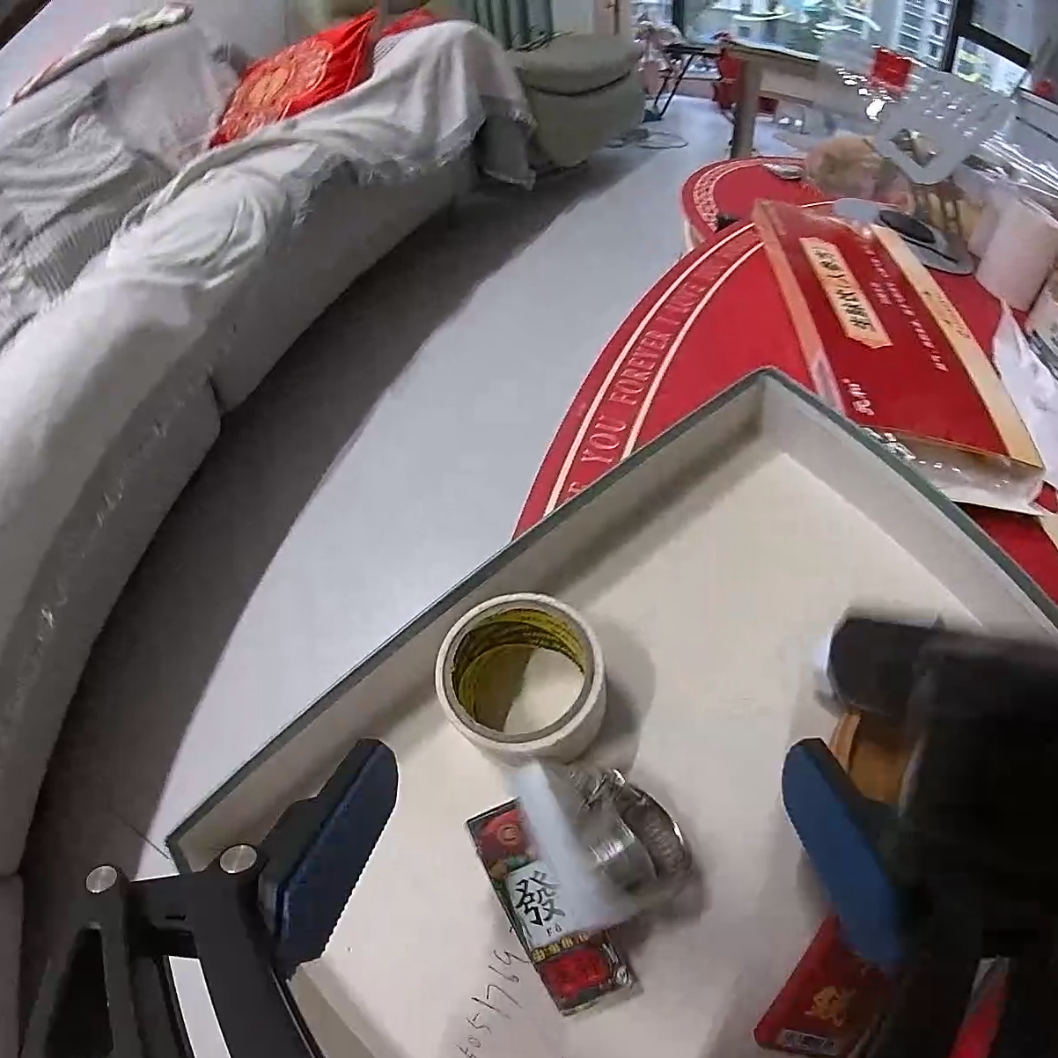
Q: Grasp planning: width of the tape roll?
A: around 4.8 centimeters
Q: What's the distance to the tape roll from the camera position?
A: around 17.2 centimeters
